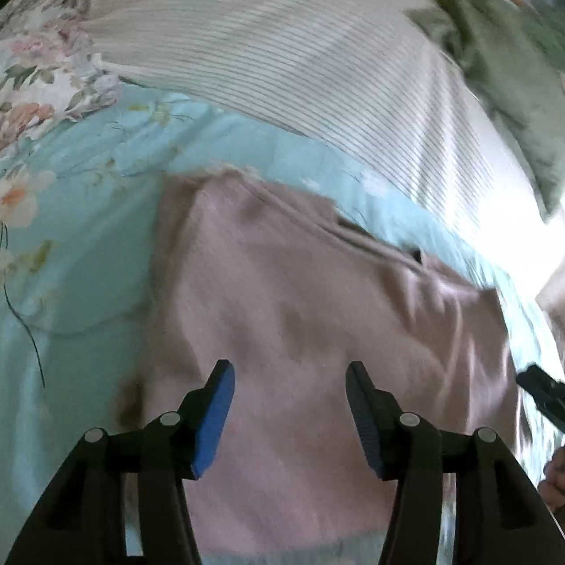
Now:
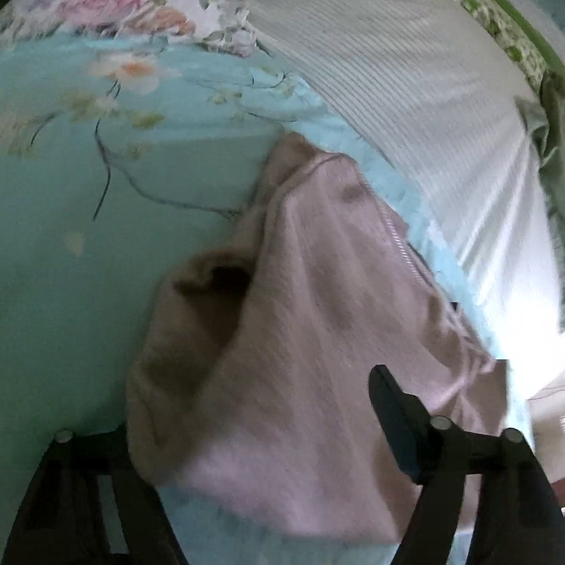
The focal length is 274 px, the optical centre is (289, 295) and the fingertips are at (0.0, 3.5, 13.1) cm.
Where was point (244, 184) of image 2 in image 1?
[142, 272]
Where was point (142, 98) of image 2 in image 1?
[28, 230]
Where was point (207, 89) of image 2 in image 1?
[81, 175]
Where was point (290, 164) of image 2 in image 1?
[174, 220]
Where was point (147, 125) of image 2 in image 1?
[41, 260]
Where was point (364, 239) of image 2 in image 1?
[281, 254]
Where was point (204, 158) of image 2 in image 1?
[96, 264]
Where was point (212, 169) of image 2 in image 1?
[107, 272]
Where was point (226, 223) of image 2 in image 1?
[137, 327]
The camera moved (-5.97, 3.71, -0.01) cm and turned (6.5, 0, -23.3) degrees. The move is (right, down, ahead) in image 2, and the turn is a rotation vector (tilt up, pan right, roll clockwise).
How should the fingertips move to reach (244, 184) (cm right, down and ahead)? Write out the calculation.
Match in image 1: (142, 272)
Lens distortion: too large to triangulate
Estimated depth ~ 17.1 cm
Right of the camera ~ -3.0 cm
Down from the camera ~ -7.4 cm
Offset = (right, down, depth) - fingertips = (-3.0, -7.4, 17.1) - (0.0, 3.5, 13.1) = (-3.0, -10.9, 4.0) cm
Between the fingers? no
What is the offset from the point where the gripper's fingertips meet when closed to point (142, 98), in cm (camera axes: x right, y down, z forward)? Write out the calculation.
Match in image 1: (28, 230)
Lens distortion: significant, but it mostly cancels in the depth
Corrected for the turn = (28, 230) rotated by (-6.5, 0, 23.3) degrees = (77, 168)
Shift in y = 168 - 98 = 70 px
Pixels from centre = 168 - 295 = -127 px
Depth = (focal length * move down - pixels from centre * move ahead) / shift = (274 * 3.71 - (-127) * (-0.01)) / 70 = (1016.54 - 1.27) / 70 = 1015.27 / 70 = 14.5 cm
Right of the camera ~ -11.2 cm
Down from the camera ~ -15.0 cm
Offset = (right, down, depth) - fingertips = (-11.2, -15.0, 14.5) - (0.0, 3.5, 13.1) = (-11.2, -18.5, 1.4) cm
Between the fingers? no
